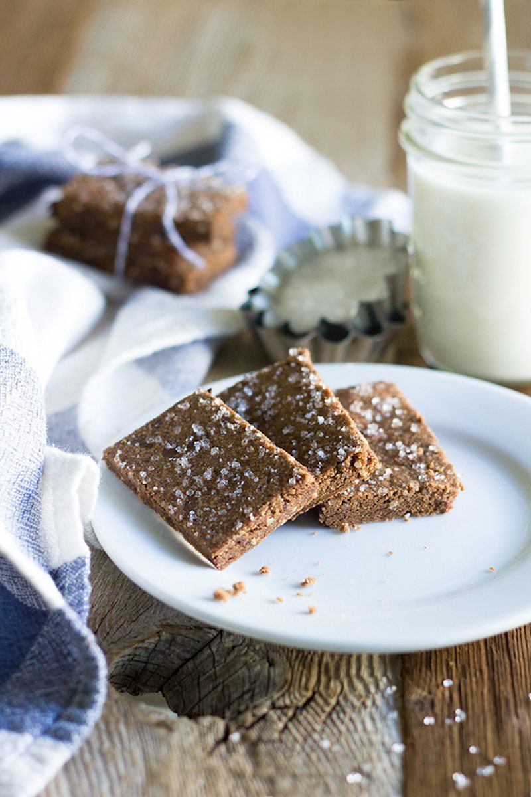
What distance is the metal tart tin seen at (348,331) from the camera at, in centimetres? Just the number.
63.5
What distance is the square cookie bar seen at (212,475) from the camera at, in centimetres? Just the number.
52.2
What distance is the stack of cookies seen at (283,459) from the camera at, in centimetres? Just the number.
51.8
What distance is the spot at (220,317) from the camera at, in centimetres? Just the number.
67.4
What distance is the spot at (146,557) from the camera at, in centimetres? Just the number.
51.4
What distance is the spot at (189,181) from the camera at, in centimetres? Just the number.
71.9
